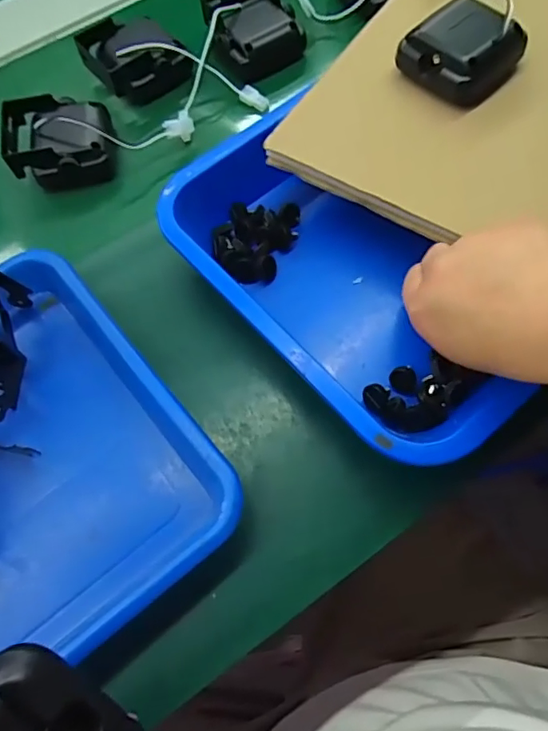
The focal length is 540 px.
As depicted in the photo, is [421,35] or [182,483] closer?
[182,483]

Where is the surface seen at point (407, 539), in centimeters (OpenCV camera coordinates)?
(12.4, 16.2, 50.3)

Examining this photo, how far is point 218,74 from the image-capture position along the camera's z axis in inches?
18.24

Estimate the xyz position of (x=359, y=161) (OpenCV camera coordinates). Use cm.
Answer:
(5.7, -13.5, 35.9)

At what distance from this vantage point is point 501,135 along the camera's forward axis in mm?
348

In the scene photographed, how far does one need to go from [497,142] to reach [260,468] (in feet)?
0.840

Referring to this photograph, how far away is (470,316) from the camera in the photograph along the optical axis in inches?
10.15

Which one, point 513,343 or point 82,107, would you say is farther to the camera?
point 82,107

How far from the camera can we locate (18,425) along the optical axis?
345 millimetres

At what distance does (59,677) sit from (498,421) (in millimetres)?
233

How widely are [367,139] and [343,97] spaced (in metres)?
0.042

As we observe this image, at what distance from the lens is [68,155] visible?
42.0 cm

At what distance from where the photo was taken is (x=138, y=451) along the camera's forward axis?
0.339 m

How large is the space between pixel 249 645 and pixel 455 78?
0.371 meters

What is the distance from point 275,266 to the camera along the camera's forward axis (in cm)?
38.0

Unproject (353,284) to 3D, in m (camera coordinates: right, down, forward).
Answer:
(0.056, -0.057, 0.377)

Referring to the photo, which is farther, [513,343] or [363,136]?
[363,136]

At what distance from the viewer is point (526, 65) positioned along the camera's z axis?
1.214ft

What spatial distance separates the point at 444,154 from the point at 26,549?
35.5 centimetres

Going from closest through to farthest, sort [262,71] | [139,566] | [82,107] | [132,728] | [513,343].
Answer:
[132,728], [513,343], [139,566], [82,107], [262,71]

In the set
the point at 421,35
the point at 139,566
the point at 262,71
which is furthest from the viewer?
the point at 262,71

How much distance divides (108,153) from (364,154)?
0.689 feet

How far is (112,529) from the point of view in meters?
0.319
